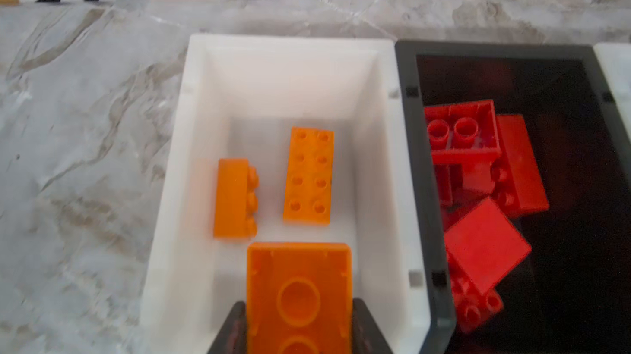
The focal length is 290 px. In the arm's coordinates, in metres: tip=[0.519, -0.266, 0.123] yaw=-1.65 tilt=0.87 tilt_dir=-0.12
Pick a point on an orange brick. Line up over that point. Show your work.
Orange brick: pixel (299, 281)
Where the gripper would land: (295, 323)
Gap right in the picture ≈ 0.001 m
Gap up in the picture ≈ 0.011 m
Picture right, in the arm's axes = (cos(yaw), sin(yaw)) = (cos(-1.65), sin(-1.65)) = (-0.079, -0.997)
Picture up, in the arm's axes = (-sin(yaw), cos(yaw)) = (0.997, -0.079)
Move = gap right × picture right + gap up × picture up = 0.001 × (-0.079, -0.997) + 0.011 × (0.997, -0.079) = (0.011, -0.002) m
New position = tip + move = (0.519, -0.266) + (0.011, -0.002) = (0.530, -0.268) m
Distance to move = √(0.011² + (-0.002)²) = 0.011 m
Lined up to begin with (within 0.02 m)? 0.011 < 0.02, so yes
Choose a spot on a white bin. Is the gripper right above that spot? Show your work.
White bin: pixel (288, 41)
Where the gripper would land: (295, 323)
Gap right in the picture ≈ -0.002 m
Gap up in the picture ≈ 0.134 m
Picture right, in the arm's axes = (cos(yaw), sin(yaw)) = (cos(-1.65), sin(-1.65)) = (-0.079, -0.997)
Picture up, in the arm's axes = (-sin(yaw), cos(yaw)) = (0.997, -0.079)
Move = gap right × picture right + gap up × picture up = -0.002 × (-0.079, -0.997) + 0.134 × (0.997, -0.079) = (0.134, -0.009) m
New position = tip + move = (0.519, -0.266) + (0.134, -0.009) = (0.653, -0.275) m
Distance to move = √(0.134² + (-0.009)²) = 0.134 m
Lined up (within 0.02 m)? 0.134 ≥ 0.02, so no
